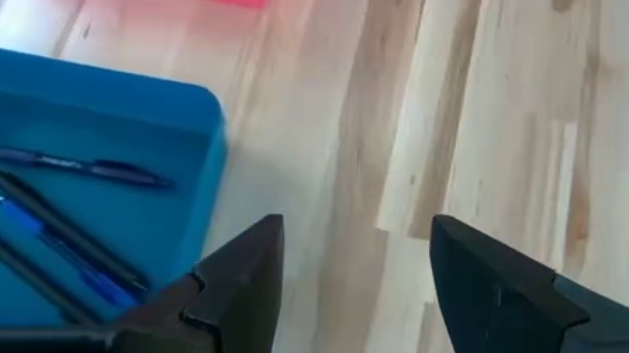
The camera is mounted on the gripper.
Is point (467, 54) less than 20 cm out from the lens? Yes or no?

No.

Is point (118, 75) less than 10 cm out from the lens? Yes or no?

No.

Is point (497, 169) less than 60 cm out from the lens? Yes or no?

Yes.

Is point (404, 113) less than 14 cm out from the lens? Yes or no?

No.

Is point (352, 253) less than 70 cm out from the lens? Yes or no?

Yes.

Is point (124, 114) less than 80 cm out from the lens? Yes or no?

Yes.

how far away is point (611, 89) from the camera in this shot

Roughly 34.5 cm.

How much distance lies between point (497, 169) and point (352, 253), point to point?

Roughly 12.4 cm.

